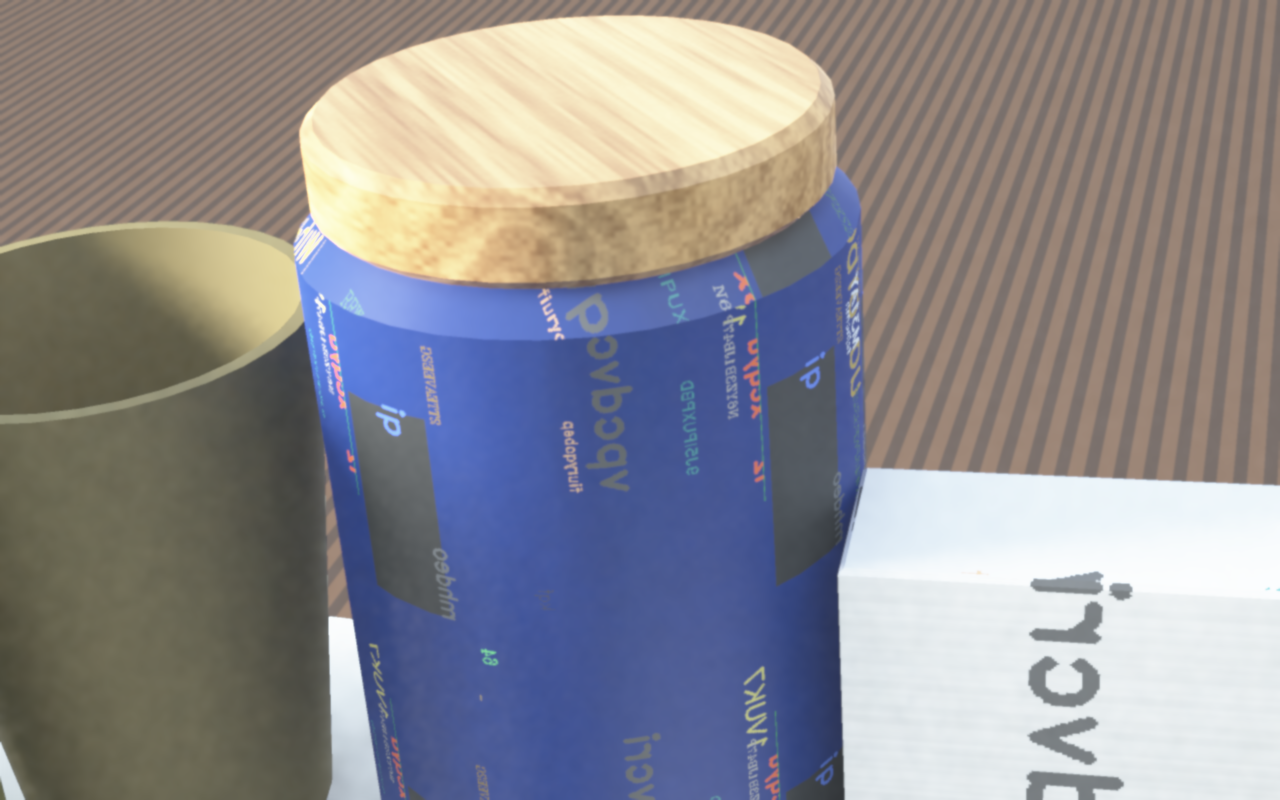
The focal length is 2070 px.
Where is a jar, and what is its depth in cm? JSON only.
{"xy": [590, 407], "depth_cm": 28.6}
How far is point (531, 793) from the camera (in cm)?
31.9
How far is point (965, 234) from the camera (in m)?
2.220
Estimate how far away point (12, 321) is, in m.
0.394
